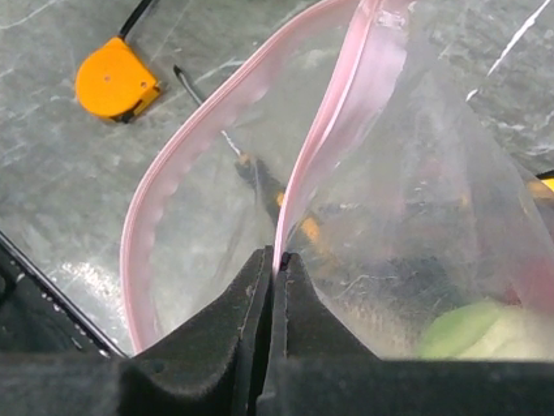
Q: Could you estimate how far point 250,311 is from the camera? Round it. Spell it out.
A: four inches
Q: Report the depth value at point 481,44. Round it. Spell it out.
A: sixteen inches
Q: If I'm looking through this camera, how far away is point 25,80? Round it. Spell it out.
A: nineteen inches
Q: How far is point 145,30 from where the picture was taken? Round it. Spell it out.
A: eighteen inches
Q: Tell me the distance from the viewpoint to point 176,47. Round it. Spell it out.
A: eighteen inches
